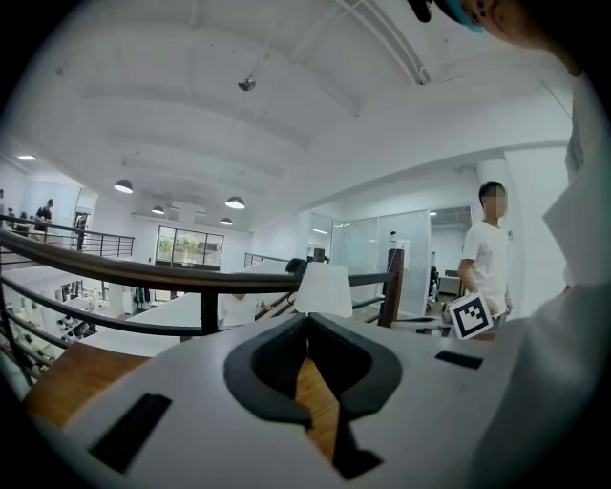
Of the two, the lamp shade at (323, 290) and the spot at (418, 247), the one nearest the camera is the lamp shade at (323, 290).
Seen from the camera, the spot at (215, 143) lies at a depth of 2.82 m.
The vector from the spot at (418, 247) to the lamp shade at (323, 290) has a length of 3.32 m.
The spot at (326, 208) has a depth from the camera of 4.23 m.
The camera is separated from the spot at (195, 232) by 5.38 m.
The spot at (210, 226) has a depth from the camera of 5.52 m.
From the lens, the spot at (200, 245) is about 5.46 m away.
The spot at (360, 242) has a depth from the camera of 4.04 m.
